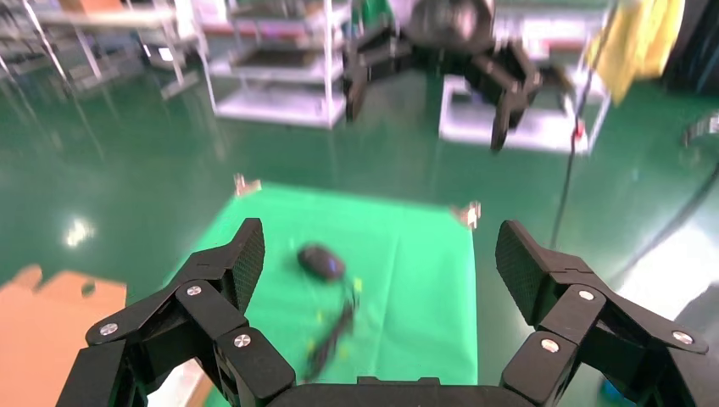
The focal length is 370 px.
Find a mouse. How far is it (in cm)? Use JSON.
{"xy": [320, 262], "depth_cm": 68.9}
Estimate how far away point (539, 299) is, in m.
0.125
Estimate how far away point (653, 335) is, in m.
0.092
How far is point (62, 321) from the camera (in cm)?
58.6
